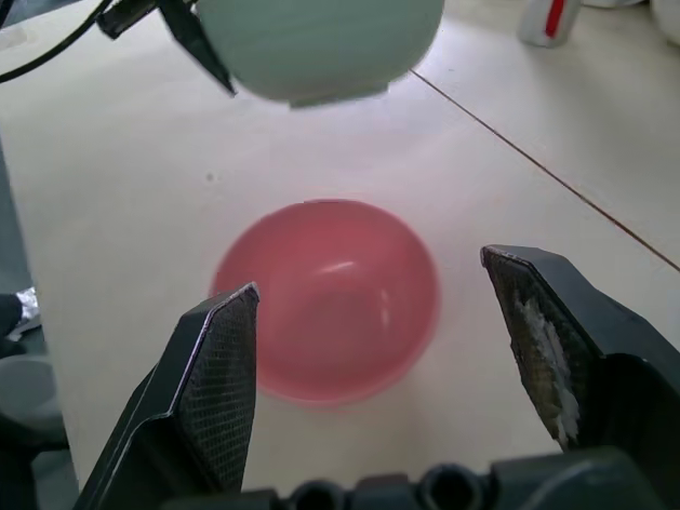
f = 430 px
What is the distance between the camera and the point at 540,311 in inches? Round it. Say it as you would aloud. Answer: Three inches.
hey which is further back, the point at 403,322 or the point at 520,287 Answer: The point at 403,322.
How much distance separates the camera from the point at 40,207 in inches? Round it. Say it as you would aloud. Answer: Fifteen inches.
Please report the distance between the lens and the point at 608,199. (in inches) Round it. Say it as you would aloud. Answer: Thirteen inches.
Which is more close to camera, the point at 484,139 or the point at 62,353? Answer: The point at 62,353.
